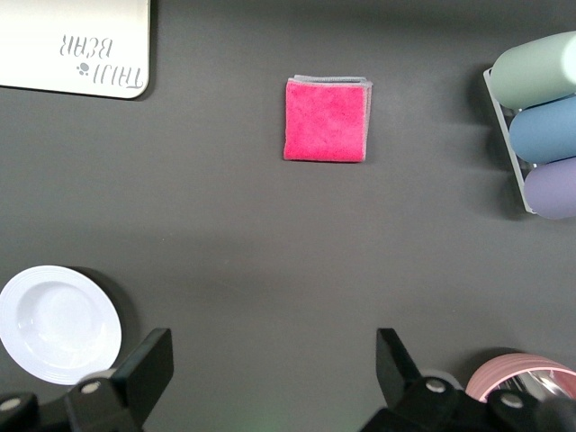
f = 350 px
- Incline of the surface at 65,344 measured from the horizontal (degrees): 10
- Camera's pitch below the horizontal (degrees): 78
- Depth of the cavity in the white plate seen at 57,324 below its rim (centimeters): 2.2
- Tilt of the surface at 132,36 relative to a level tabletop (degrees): 1
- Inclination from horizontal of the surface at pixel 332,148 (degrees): 6
